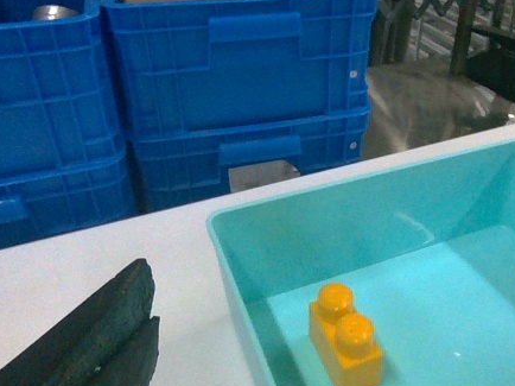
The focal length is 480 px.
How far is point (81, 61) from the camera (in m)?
0.471
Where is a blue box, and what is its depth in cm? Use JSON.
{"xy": [246, 61], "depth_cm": 56.4}
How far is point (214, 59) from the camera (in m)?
0.551
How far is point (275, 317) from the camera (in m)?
0.393
